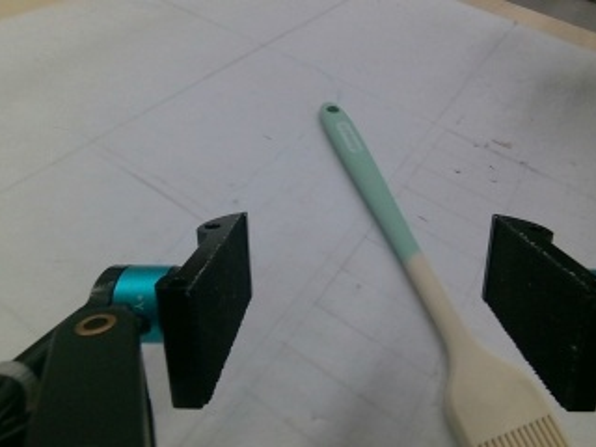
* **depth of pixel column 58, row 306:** 14 centimetres
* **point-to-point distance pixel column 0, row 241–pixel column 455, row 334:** 17 centimetres
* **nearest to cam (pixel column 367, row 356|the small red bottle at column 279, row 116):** Not visible
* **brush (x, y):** column 401, row 244
